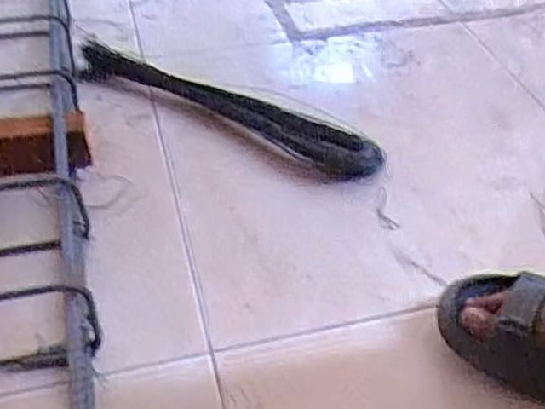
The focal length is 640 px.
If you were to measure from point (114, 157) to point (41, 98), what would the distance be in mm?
122

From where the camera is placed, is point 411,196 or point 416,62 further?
point 416,62

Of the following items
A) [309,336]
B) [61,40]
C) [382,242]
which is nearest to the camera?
[309,336]

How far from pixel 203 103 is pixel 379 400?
0.390m

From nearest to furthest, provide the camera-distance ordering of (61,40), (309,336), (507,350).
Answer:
(507,350)
(309,336)
(61,40)

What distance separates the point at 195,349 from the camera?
21.94 inches

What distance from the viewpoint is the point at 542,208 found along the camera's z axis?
0.675 meters

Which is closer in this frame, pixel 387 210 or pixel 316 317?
pixel 316 317

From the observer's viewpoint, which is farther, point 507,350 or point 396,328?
point 396,328

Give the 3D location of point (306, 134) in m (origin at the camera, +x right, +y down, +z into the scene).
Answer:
(0.037, -0.078, 0.718)

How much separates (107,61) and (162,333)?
39.1cm

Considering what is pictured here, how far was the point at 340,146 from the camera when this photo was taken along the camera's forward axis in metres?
0.705

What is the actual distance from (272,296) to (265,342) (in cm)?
5.0

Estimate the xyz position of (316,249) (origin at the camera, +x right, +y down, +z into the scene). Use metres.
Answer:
(0.043, 0.044, 0.629)

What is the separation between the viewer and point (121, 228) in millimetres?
643

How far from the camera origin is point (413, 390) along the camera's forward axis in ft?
1.738

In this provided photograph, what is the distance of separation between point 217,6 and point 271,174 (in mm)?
291

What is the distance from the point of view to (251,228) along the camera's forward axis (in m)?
0.642

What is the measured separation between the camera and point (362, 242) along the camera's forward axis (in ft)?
2.088

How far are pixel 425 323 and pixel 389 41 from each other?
403 mm

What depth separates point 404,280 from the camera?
0.607m

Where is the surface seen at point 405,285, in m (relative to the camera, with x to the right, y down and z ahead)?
(0.124, 0.076, 0.604)

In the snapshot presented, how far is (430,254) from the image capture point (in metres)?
0.626
